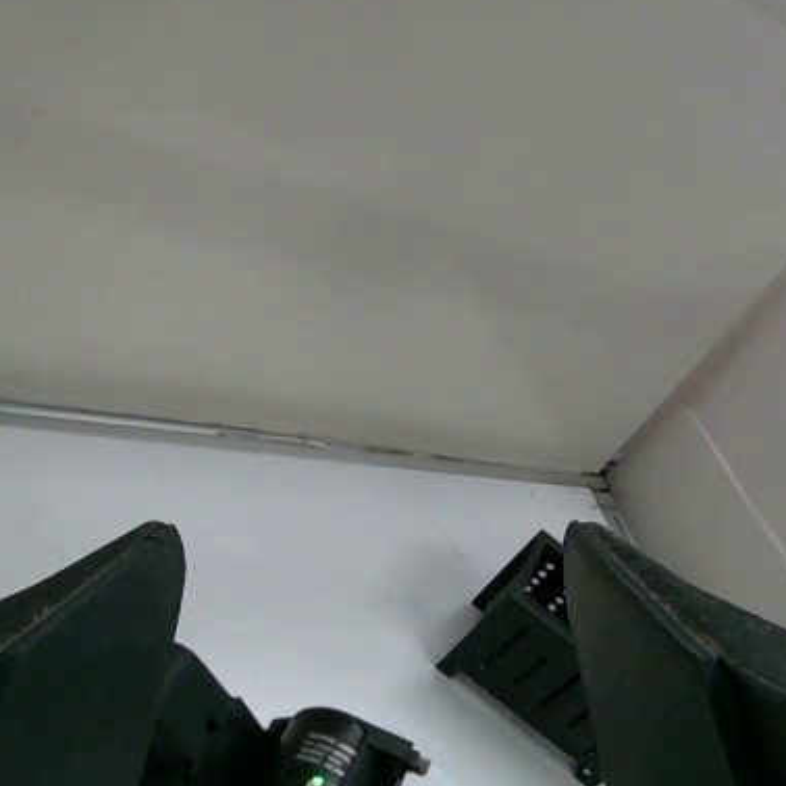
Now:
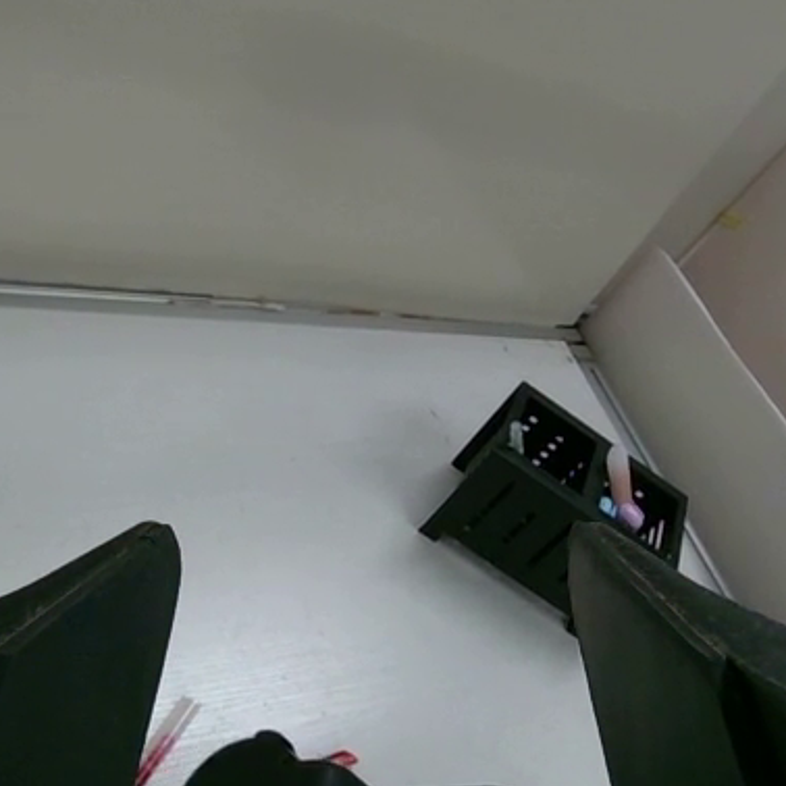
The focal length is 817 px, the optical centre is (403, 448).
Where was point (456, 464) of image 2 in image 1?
[476, 603]
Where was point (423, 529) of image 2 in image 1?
[439, 665]
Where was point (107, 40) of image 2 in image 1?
[188, 215]
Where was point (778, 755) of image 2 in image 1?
on the gripper
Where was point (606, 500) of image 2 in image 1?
hidden
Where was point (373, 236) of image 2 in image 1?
[411, 384]
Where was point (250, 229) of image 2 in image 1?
[299, 374]
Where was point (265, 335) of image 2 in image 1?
[304, 470]
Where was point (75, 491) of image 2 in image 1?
hidden
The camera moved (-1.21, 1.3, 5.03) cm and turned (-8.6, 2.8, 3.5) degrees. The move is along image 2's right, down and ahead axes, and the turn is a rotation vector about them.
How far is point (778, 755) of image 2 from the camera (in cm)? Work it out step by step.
Match in image 1: it moves with the camera, so can't triangulate
Depth by eye ~ 6.8 cm
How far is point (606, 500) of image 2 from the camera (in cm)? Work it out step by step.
Match in image 1: hidden, so can't triangulate
Depth by eye ~ 69.5 cm
